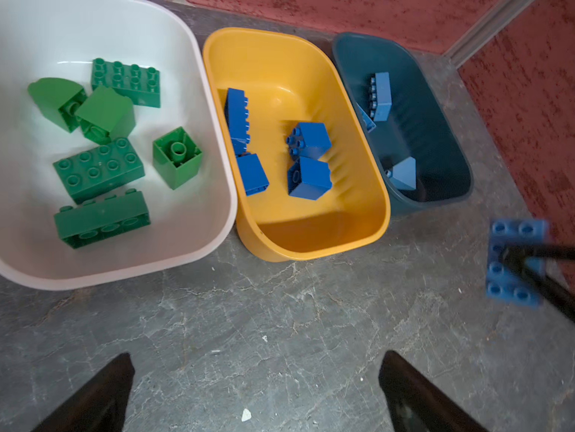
Measured against the yellow tub at (285,73), does the white tub at (36,39) sit left or right in the frame?
Left
Hey, how would you shift the green brick at (100,169) so it ends up where the yellow tub at (285,73) is? Use the camera's left/right, up/down and forward/back.
Right by 174 millimetres, up by 140 millimetres, forward by 113 millimetres
Which way must the green brick at (100,169) move to reach the blue brick at (310,173), left or right?
Right
With respect to the picture, does the white tub at (36,39) head down or up to reach the green brick at (100,169)?
Down
quick depth q: does the white tub at (36,39) need to go farther from the cam or closer to the cam to get to the yellow tub at (285,73)?
Farther
With respect to the image's vertical axis, is the blue brick at (310,173) displaced down or up from the white tub at (36,39)?
Down
